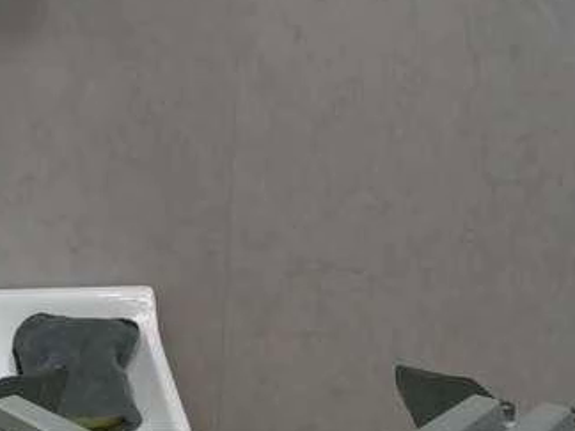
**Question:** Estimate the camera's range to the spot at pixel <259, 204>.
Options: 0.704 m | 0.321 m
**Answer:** 0.704 m

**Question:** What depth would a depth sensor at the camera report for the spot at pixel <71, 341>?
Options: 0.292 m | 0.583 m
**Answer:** 0.583 m

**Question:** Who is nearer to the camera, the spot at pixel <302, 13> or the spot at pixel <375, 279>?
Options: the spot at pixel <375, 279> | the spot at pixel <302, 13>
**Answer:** the spot at pixel <302, 13>

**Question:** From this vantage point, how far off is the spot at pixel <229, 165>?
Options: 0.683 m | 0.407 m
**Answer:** 0.683 m

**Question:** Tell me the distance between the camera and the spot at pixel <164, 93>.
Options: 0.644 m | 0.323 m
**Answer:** 0.644 m

